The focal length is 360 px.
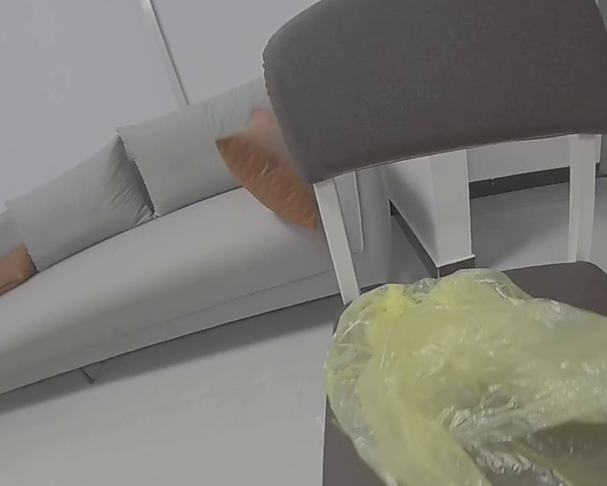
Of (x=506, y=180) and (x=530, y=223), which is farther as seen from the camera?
(x=506, y=180)

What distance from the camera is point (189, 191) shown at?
1.450 meters

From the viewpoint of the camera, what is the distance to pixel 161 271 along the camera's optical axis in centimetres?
106.7

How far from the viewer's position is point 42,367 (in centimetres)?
121.3

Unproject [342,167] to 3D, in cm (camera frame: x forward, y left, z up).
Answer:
(42.0, -4.4, 8.8)

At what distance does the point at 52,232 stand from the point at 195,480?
1.327 m

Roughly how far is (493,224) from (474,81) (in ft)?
4.280

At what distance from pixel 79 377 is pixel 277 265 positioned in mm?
1097

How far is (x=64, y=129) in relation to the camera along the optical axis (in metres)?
1.625

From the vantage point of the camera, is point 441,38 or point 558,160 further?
point 558,160

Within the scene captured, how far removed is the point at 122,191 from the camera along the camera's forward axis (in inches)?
58.75

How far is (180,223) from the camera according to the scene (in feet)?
4.183

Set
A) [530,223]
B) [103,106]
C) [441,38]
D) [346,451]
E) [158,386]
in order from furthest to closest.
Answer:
[103,106] → [530,223] → [158,386] → [441,38] → [346,451]

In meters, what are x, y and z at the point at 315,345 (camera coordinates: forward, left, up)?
(1.090, -0.034, -0.318)

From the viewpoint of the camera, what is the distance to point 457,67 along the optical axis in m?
0.360

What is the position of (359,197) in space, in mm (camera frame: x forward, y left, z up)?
(966, -147, 123)

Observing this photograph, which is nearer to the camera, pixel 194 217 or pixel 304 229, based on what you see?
pixel 304 229

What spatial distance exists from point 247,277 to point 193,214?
0.417 m

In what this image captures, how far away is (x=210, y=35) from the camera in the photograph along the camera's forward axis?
151.0 cm

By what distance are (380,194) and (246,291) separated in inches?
18.72

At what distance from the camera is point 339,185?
0.946 meters

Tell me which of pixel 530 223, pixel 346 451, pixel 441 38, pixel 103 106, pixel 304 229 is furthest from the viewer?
pixel 103 106

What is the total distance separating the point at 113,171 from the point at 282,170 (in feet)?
3.176
